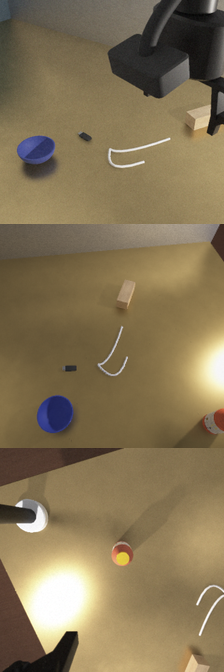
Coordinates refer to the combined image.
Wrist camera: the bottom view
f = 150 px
[request] Compared with the surface at [36, 635], is the bottle @ [122, 554] farther from the camera? Reply YES or NO.
[reply] NO
[request] Please report the distance between the lens and the surface at [84, 537]. Report lengths in centimetres. Tell me briefly.
[reply] I'd say 44.8 cm.
[request] Okay, the surface at [24, 638] versus the surface at [54, 509]: which one's closer to the camera? Tell me briefly.
[reply] The surface at [54, 509] is the nearer one.
[request] Give the depth of the surface at [42, 505] relative to the camera. Report lengths in centimetres. Tell me briefly.
[reply] The surface at [42, 505] sits about 43.1 cm away.
[request] Is the camera more than 50 cm away from the surface at [137, 462]? Reply YES or NO.
[reply] NO
